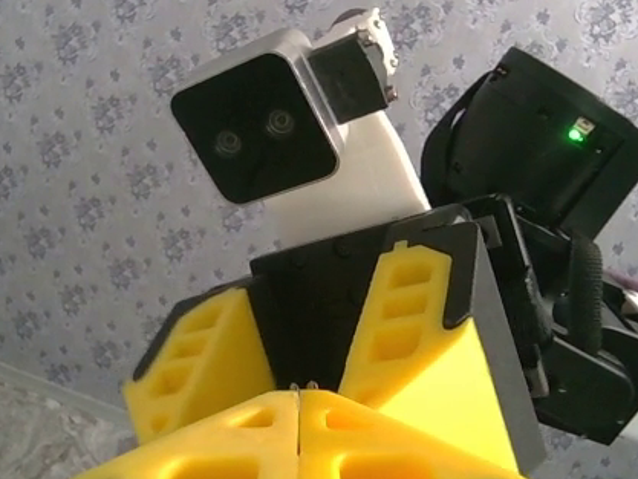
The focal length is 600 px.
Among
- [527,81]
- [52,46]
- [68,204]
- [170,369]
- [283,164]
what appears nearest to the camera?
[170,369]

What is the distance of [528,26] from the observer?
1.897 feet

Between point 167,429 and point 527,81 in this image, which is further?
point 527,81

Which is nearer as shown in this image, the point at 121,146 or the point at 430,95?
the point at 430,95

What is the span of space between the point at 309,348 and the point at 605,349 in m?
0.140

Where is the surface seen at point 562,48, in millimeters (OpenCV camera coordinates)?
(236, -186, 582)

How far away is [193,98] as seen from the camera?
0.560 ft

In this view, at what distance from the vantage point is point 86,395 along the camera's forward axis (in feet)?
2.749

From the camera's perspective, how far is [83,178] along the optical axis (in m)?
0.705

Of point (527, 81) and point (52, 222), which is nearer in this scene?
point (527, 81)

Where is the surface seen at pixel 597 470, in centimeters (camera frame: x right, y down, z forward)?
(34.2, 28.3, 77.1)

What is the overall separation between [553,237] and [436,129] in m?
0.065

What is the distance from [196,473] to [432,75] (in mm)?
584

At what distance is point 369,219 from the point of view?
7.64 inches

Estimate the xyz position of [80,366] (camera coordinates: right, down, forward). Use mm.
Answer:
(-329, 174, 821)

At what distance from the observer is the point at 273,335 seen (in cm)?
18.1

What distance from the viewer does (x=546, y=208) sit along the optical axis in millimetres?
238

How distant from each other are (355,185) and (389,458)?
12.4cm

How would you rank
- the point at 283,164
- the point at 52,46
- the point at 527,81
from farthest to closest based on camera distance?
1. the point at 52,46
2. the point at 527,81
3. the point at 283,164

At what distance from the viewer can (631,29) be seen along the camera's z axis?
56.8 centimetres

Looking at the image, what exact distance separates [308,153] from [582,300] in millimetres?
136

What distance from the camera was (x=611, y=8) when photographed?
0.562 m
